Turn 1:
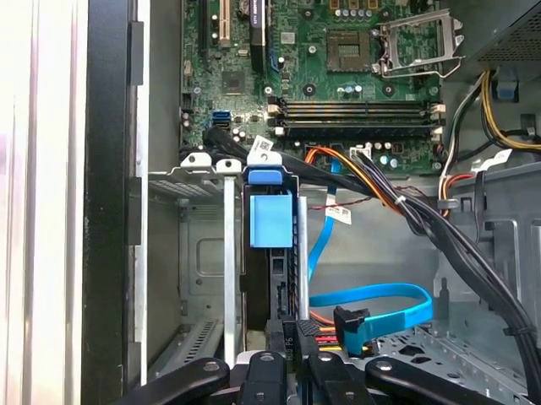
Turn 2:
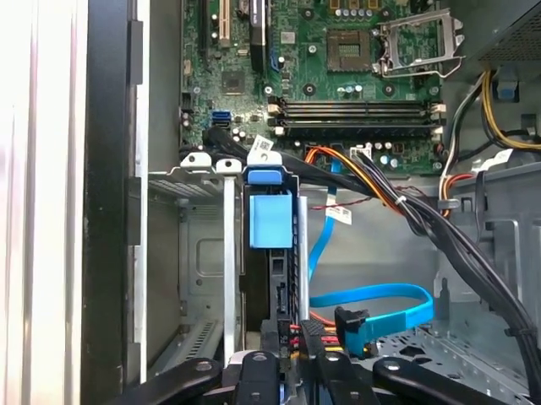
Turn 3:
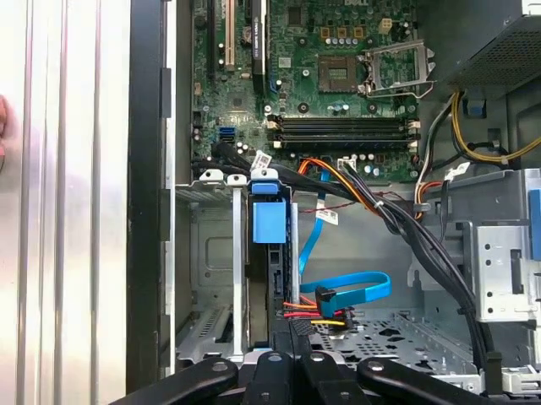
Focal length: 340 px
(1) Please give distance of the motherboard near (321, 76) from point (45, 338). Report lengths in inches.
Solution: 16.4 in
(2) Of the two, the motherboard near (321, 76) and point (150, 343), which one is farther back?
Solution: the motherboard near (321, 76)
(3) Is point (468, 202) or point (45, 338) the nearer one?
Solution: point (468, 202)
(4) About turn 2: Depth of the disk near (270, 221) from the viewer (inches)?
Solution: 6.5 in
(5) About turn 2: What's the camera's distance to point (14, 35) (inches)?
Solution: 13.1 in
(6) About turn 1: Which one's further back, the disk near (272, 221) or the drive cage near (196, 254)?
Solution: the drive cage
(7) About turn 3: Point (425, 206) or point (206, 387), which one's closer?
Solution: point (206, 387)
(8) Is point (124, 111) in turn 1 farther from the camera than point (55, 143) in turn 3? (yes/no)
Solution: no
